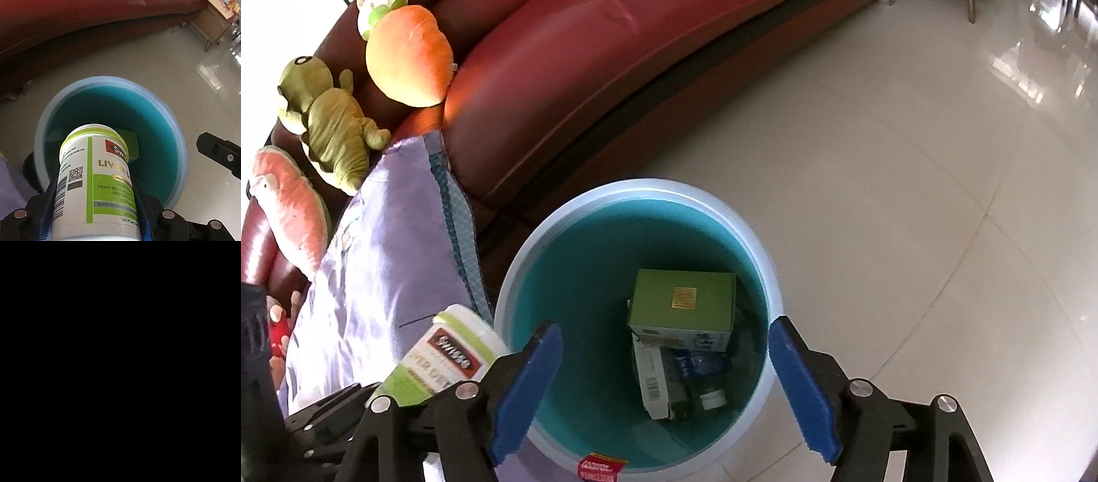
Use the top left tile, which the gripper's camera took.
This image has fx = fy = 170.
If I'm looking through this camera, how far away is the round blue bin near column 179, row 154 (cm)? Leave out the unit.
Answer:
26.6
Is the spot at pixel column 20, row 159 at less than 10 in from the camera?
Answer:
no
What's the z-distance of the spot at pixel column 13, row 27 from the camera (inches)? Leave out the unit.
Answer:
12.3
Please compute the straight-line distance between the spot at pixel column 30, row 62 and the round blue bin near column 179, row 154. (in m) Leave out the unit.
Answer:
0.499
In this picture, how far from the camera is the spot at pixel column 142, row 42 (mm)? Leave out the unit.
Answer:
1089
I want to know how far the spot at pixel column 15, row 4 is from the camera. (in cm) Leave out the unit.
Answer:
30.9
